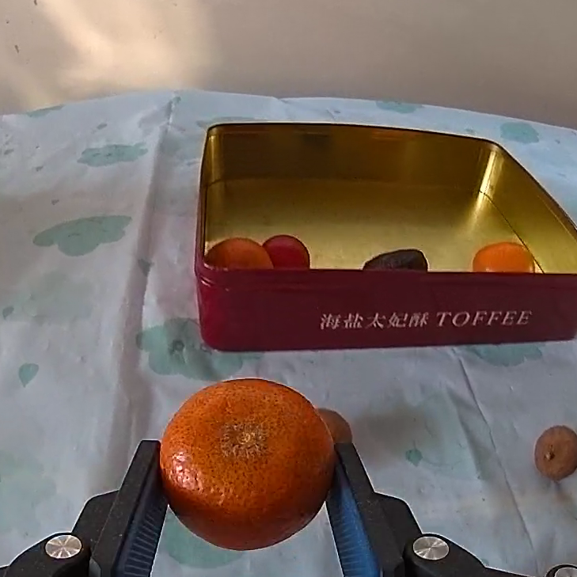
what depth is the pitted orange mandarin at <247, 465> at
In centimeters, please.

The camera is 9.8 cm from the pitted orange mandarin at <247, 465>.

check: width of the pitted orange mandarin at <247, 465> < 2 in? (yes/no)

Yes.

